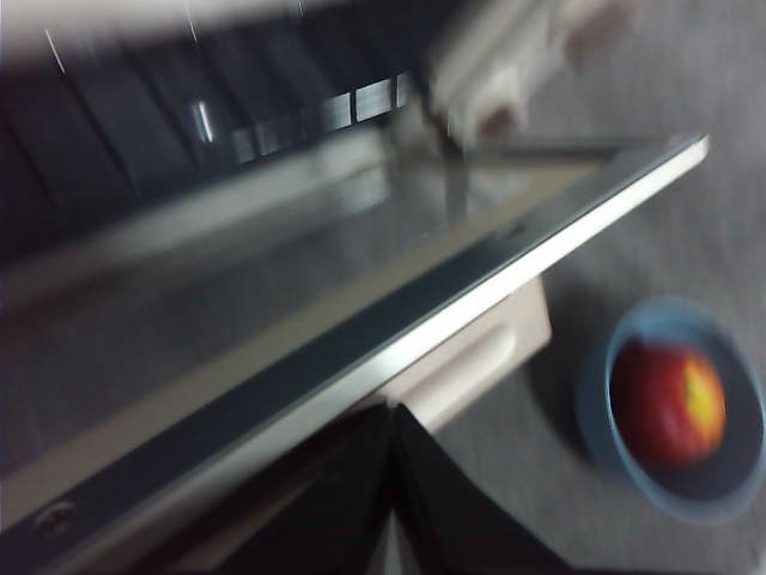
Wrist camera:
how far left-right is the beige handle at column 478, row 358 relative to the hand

23 mm to the right

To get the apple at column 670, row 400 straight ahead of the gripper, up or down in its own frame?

down

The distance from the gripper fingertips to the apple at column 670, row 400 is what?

237 mm

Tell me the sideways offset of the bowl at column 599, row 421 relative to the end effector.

119 mm to the right

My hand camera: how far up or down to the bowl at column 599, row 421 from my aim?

112 mm down

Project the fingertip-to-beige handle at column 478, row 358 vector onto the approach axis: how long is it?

28 mm

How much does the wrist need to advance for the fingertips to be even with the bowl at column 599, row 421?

164 mm

